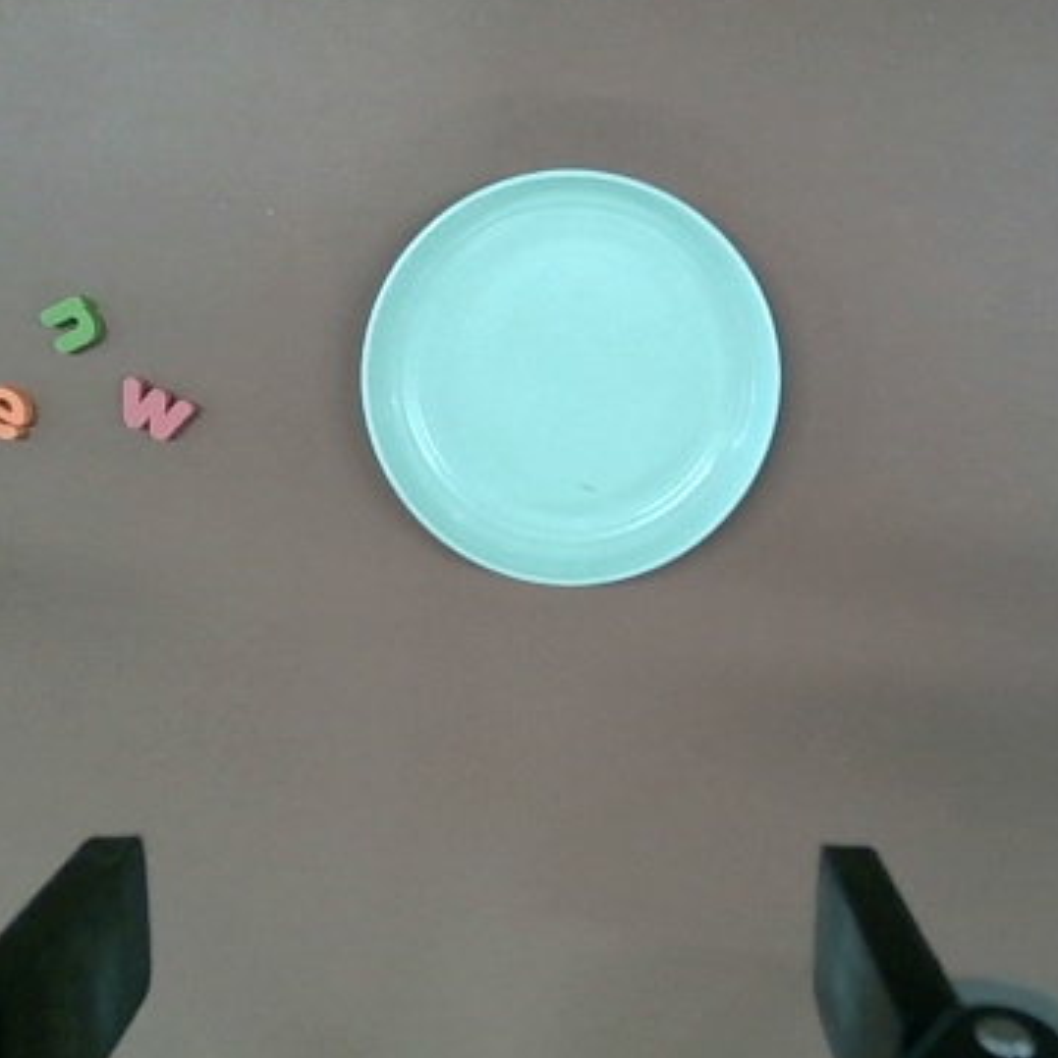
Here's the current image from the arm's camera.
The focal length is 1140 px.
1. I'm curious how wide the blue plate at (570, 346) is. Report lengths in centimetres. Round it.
20 centimetres
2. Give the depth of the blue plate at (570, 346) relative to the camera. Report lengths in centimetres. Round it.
56 centimetres
